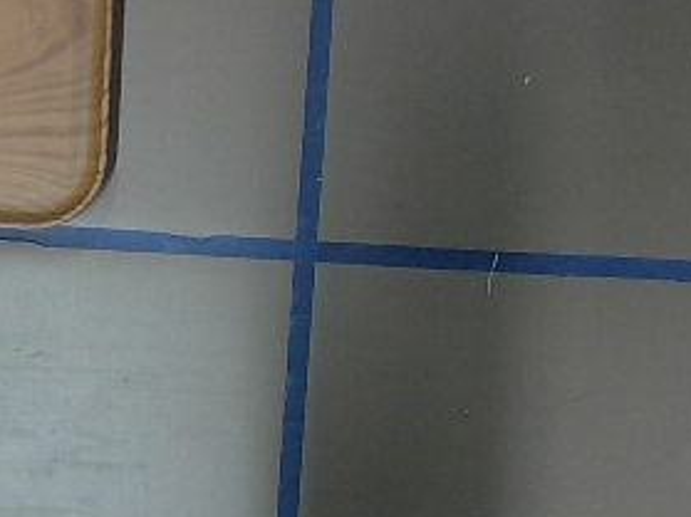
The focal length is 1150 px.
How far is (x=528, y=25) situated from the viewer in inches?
20.90

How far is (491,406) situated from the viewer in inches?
21.33

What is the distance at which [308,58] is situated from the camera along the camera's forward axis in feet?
1.710

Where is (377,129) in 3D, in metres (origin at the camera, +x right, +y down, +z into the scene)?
(0.014, -0.059, 0.527)

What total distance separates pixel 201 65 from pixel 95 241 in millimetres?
94

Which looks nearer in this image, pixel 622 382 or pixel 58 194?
pixel 58 194

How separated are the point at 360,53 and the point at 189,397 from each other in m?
0.176

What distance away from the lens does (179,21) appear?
1.686 ft

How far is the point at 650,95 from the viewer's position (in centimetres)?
53.9

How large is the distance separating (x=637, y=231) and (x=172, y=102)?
0.222 meters

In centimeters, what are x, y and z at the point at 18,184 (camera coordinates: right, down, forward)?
(-14.9, -3.4, 51.1)

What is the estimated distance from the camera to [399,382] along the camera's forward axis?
1.760ft

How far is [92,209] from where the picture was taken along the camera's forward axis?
0.516 meters

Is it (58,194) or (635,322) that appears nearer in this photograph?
(58,194)

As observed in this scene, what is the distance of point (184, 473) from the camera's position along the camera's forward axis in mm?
529

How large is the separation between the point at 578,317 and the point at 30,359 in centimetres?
25.4

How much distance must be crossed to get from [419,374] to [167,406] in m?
0.118

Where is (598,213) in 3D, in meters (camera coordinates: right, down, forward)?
(0.115, -0.020, 0.540)

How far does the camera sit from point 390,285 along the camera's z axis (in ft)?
1.748

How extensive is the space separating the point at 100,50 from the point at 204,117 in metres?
0.056
